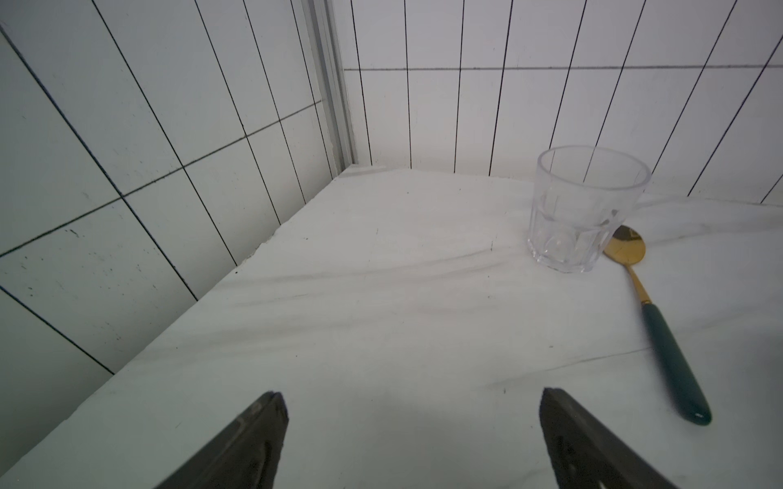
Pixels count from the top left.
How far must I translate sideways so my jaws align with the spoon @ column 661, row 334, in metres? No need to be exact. Right: 0.19 metres
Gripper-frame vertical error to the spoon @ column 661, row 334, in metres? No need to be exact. Down: 0.06 metres
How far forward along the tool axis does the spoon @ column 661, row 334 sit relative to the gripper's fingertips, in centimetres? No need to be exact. About 9 centimetres
